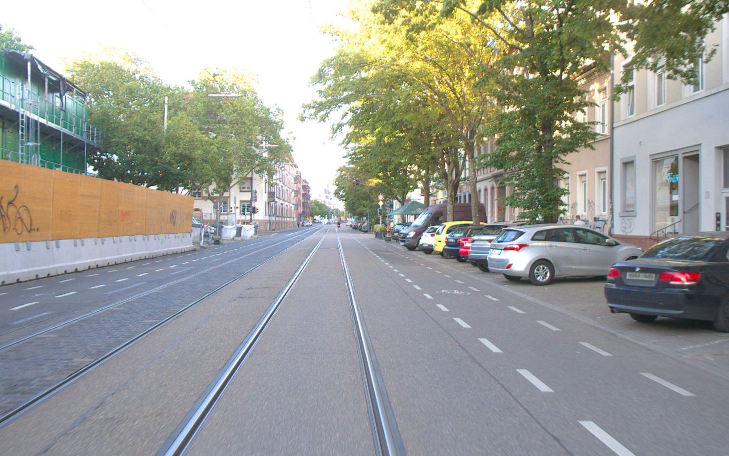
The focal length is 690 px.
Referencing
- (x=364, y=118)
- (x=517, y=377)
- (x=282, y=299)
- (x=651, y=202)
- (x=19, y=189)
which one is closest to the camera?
(x=517, y=377)

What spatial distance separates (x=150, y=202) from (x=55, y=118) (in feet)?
28.5

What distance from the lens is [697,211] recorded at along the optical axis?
21.8 meters

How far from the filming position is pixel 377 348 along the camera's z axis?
8490mm

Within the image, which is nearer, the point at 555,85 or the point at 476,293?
the point at 476,293

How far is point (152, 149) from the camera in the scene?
46723 millimetres

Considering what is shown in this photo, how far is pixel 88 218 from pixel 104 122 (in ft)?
75.2

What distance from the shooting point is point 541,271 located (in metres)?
17.8

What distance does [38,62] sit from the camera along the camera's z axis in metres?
32.2

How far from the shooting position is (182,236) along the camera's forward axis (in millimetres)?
37571

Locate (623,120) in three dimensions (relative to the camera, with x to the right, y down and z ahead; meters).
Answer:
(9.79, -3.85, 26.25)

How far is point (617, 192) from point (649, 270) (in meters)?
17.6

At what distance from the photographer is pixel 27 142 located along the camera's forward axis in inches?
1165

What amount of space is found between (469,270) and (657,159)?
24.2 feet

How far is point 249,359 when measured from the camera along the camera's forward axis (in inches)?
303

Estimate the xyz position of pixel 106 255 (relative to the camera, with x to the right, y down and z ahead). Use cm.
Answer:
(-935, 95, 2486)

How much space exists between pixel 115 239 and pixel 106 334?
57.2 feet

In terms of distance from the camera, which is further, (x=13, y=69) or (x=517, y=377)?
(x=13, y=69)

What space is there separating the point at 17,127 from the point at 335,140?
17431mm

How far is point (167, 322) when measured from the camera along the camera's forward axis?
10.9 m

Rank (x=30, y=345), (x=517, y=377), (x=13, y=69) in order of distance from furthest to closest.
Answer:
(x=13, y=69), (x=30, y=345), (x=517, y=377)

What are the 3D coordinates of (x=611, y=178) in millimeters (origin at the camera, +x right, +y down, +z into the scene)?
(9715, -1852, 27267)

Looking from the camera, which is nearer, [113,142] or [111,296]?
[111,296]
